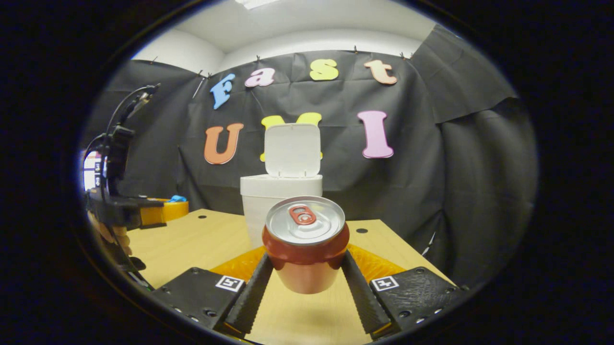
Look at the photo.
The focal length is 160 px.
Guess how far the spot at [371, 195] is from the lens. Measure in cm. Leave out the unit.
74
Depth estimate for the spot at [424, 200], please. Measure in cm. Leave out the unit.
67
Give me the depth of the spot at [201, 111]. Measure in cm. Leave out the unit.
85
What's the camera's distance to the spot at [249, 115], in cm? Leave out the unit.
84
Find the distance between the spot at [403, 79] and the camera. Measure in cm. Leave out the unit.
64
The spot at [331, 133] or the spot at [362, 268]: which one is nearer the camera?
spot at [362, 268]
